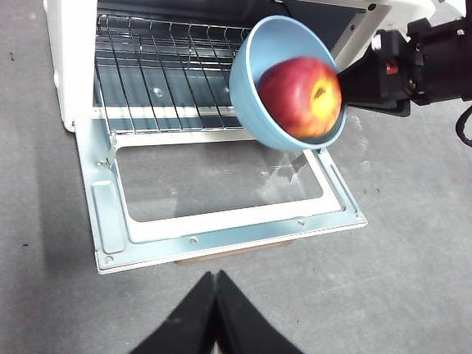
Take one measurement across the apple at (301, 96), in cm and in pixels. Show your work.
Actual size: about 7.7 cm
Opposite edges: (289, 60), (315, 137)
Size in pixels = sqrt((315 - 289)^2 + (137 - 60)^2) = 81 px
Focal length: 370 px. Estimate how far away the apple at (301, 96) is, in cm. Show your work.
Distance = focal length * actual size / size in pixels = 370 * 7.7 / 81 = 35.2 cm
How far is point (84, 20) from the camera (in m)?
0.279
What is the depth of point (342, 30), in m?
0.405
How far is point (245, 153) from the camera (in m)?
0.482
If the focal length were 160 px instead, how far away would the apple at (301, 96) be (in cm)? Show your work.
Distance = focal length * actual size / size in pixels = 160 * 7.7 / 81 = 15.2 cm
